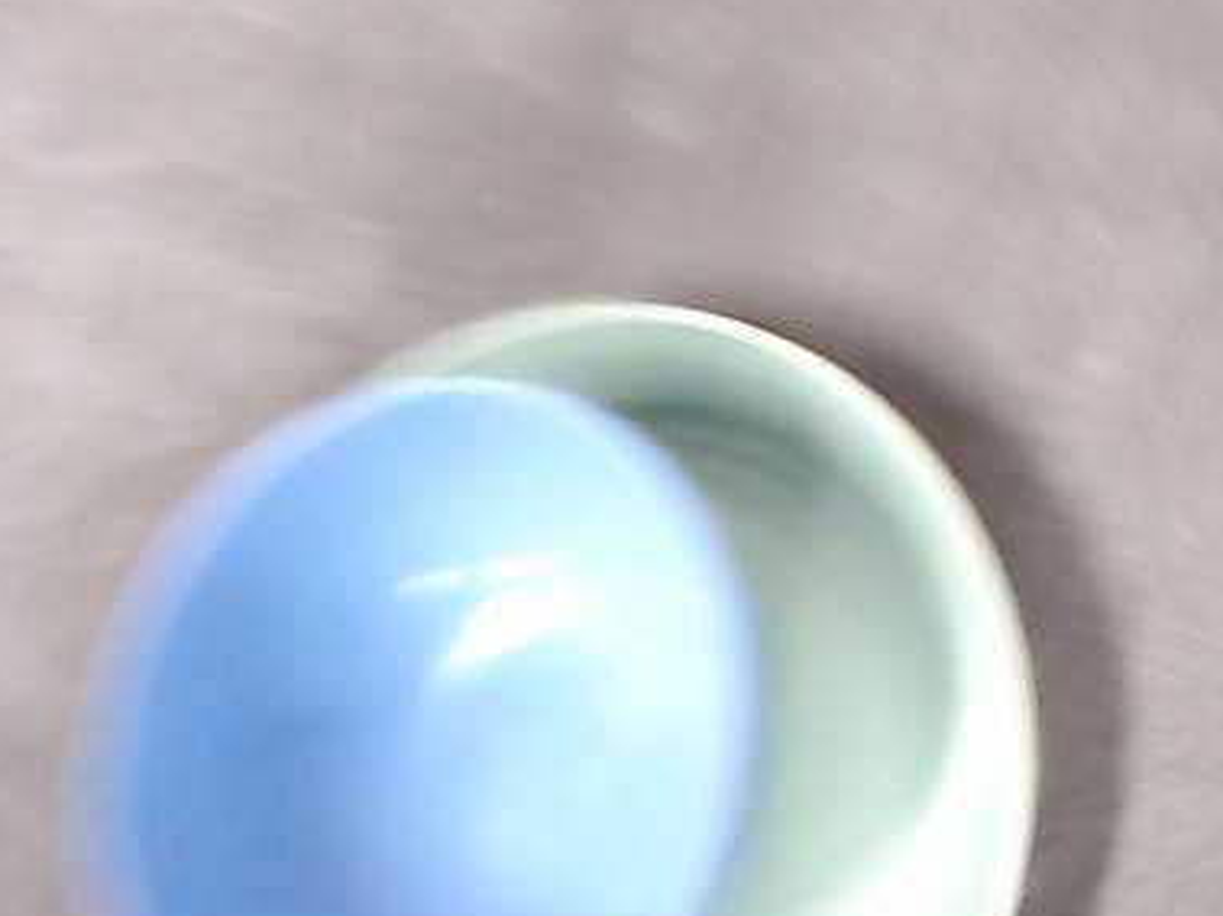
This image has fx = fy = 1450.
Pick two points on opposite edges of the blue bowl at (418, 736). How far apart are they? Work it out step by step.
Actual span ≈ 13.5 cm
Opposite edges: (92, 884), (737, 583)
Span in pixels = sqrt((737 - 92)^2 + (884 - 583)^2) = 712 px
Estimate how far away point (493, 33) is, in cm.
38.2
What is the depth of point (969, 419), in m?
0.30
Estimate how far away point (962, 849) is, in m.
0.27
